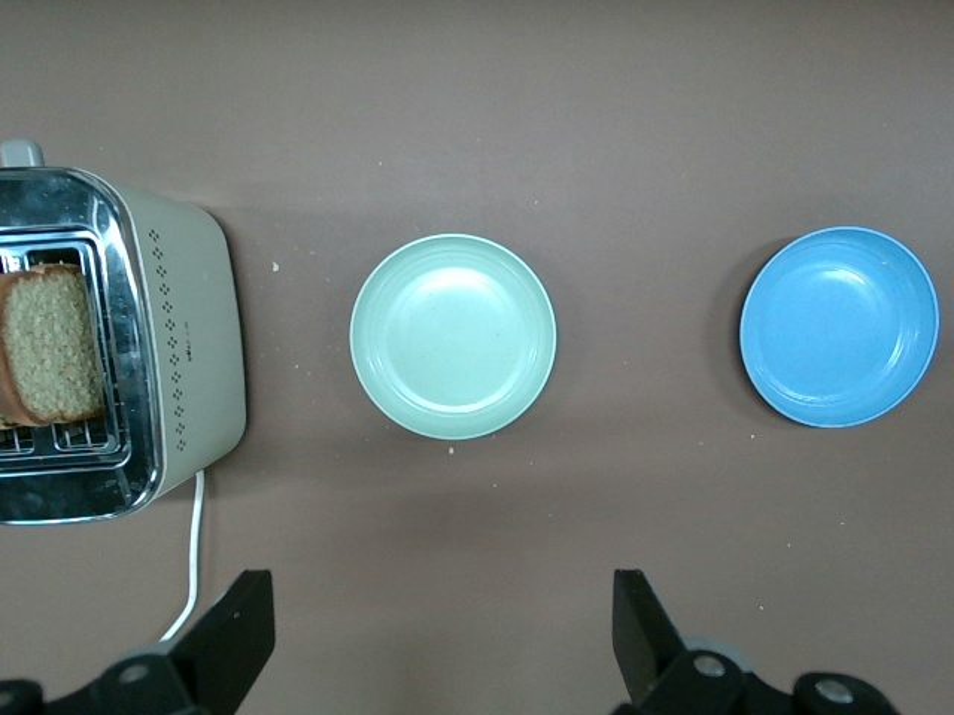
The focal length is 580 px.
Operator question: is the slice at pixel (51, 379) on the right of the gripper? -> No.
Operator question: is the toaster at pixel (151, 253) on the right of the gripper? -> No.
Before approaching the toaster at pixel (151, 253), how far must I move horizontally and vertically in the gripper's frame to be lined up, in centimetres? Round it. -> The gripper should go 23 centimetres left and 12 centimetres up.
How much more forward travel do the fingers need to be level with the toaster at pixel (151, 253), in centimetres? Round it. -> Roughly 26 centimetres.
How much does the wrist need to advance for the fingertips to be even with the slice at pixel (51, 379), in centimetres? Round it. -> 22 centimetres or so.
